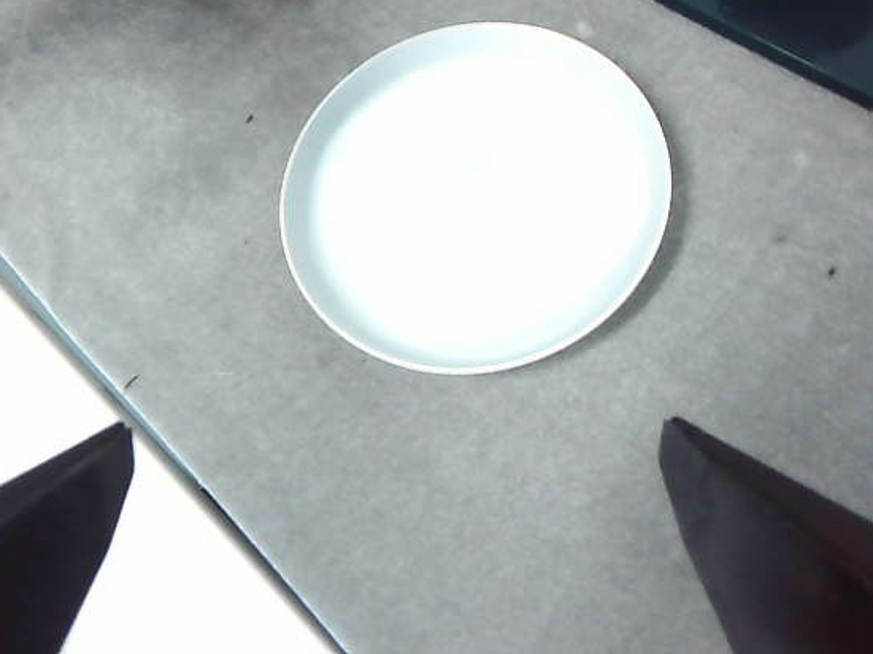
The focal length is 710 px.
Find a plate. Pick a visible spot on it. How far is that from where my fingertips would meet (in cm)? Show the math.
Where the fingertips would meet: pixel (402, 442), depth: about 12.3 cm
Plate: pixel (473, 210), depth: about 35.1 cm
Ahead = object depth - fingertip depth = 35.1 - 12.3 = 22.8 cm
Right of the fingertips: about 3.7 cm
Down from the fingertips: about -6.0 cm
Total distance = sqrt(ahead^2 + right^2 + down^2) = sqrt(22.8^2 + 3.7^2 + (-6.0)^2) = 23.9 cm
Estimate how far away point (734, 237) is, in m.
0.32
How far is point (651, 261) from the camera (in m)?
0.33
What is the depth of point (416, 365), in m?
0.32
